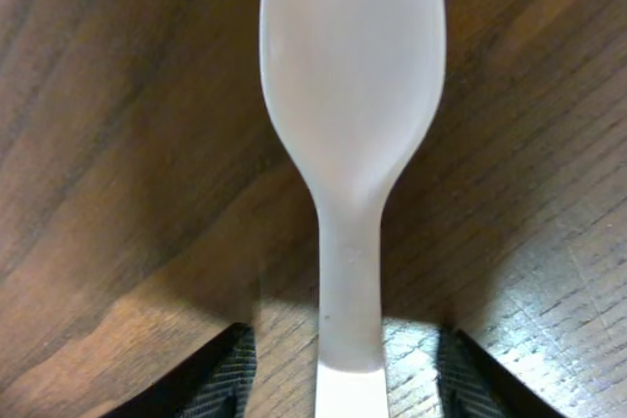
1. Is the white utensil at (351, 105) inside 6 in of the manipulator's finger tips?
yes
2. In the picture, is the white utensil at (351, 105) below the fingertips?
no
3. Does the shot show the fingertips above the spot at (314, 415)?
yes
